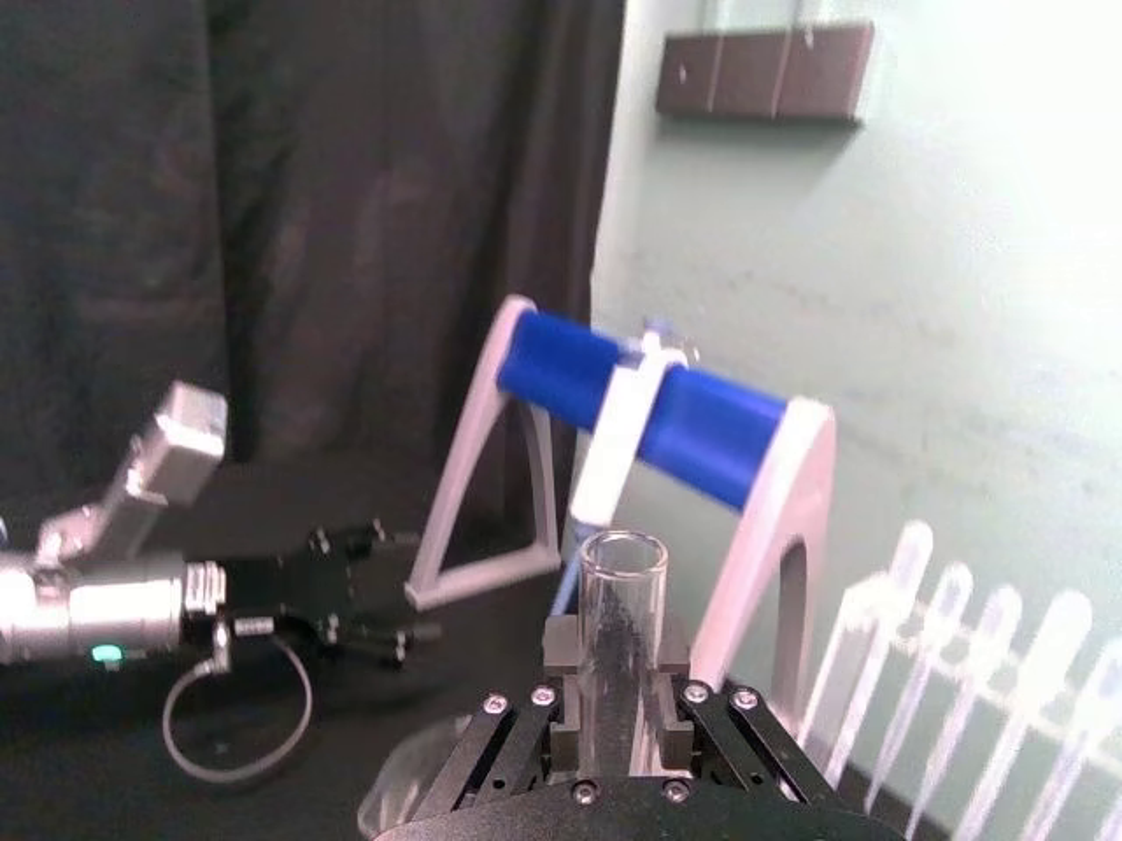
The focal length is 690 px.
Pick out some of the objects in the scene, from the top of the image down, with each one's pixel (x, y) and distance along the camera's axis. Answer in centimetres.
brown wall switch box: [689, 63]; 80.7 cm
brown wall switch box: [749, 72]; 75.7 cm
brown wall switch box: [824, 74]; 70.0 cm
black curtain: [319, 216]; 77.5 cm
blue and white stand: [768, 459]; 38.4 cm
clear plastic pipette: [912, 556]; 35.1 cm
clear plastic pipette: [951, 596]; 34.1 cm
clear plastic pipette: [1001, 612]; 32.2 cm
clear plastic pipette: [1065, 628]; 30.4 cm
white pipette rack: [986, 729]; 72.3 cm

